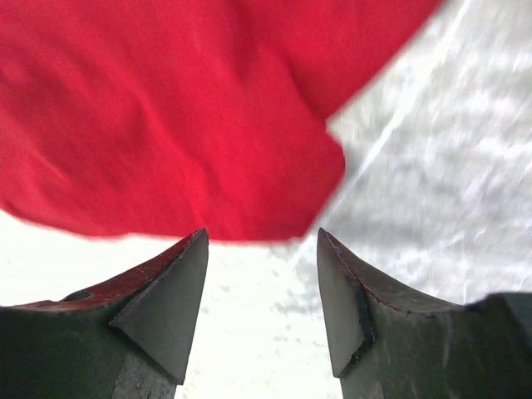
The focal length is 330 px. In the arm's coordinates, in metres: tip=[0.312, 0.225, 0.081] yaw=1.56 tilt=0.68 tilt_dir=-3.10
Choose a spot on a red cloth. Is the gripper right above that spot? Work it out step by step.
Red cloth: pixel (158, 116)
Where the gripper would land: (270, 205)
Gap right in the image ~ -0.070 m
Gap up in the image ~ 0.058 m
Image right, in the arm's axes = (cos(yaw), sin(yaw)) = (cos(1.56), sin(1.56)) = (0.011, 1.000)
Image up, in the arm's axes = (-sin(yaw), cos(yaw)) = (-1.000, 0.011)
Move = gap right * image right + gap up * image up = -0.070 * (0.011, 1.000) + 0.058 * (-1.000, 0.011) = (-0.059, -0.069) m
Target = tip + move = (0.312, 0.225) + (-0.059, -0.069) = (0.253, 0.156) m
Length of the move = sqrt((-0.059)**2 + (-0.069)**2) = 0.091 m
Lined up (within 0.02 m)? 0.091 >= 0.02, so no
